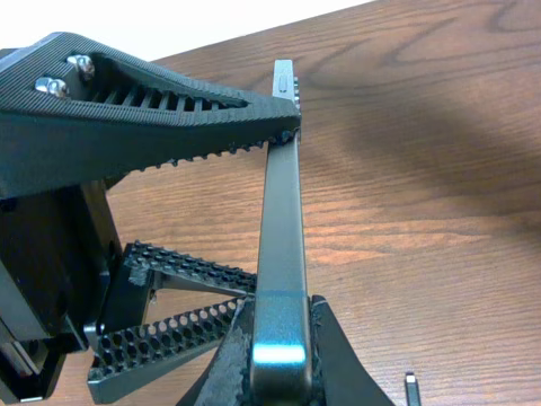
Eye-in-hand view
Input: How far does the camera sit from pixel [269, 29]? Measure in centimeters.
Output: Roughly 53.3 centimeters.
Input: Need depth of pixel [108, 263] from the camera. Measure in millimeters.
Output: Roughly 151 millimeters.
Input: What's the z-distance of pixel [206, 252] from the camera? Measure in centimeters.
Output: Roughly 44.9 centimeters.
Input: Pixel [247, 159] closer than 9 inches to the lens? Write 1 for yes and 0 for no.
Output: 0
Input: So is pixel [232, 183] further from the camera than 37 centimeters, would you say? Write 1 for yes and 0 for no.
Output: 1
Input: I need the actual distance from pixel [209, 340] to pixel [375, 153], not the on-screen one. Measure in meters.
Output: Roughly 0.347 meters.
